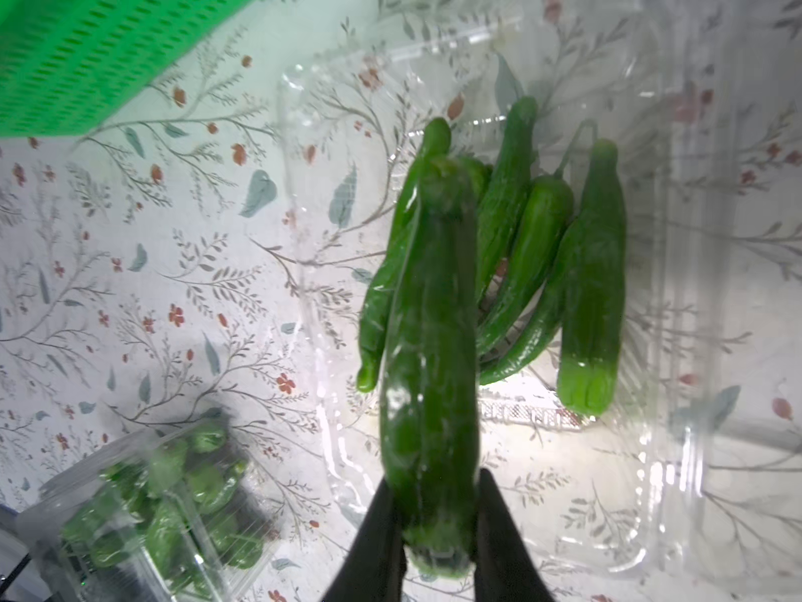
Prompt: Move the end effector until it points at the green basket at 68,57 — how far in each direction, sideways and vertical? Reply in plain English.
Response: Go 18.9 cm left and 11.2 cm up.

Prompt: How far must I translate sideways so my jaws align with the container at 152,523? Reply in plain English.
Response: 19.2 cm left.

Prompt: Do the fingers need to come up or go down in the wrist cam's view to aim at the container at 152,523? Reply in plain English.
Response: It's down.

Prompt: Work out how far the green basket is from the camera's viewpoint. Reply in plain English.
Response: Somewhere near 16.8 cm.

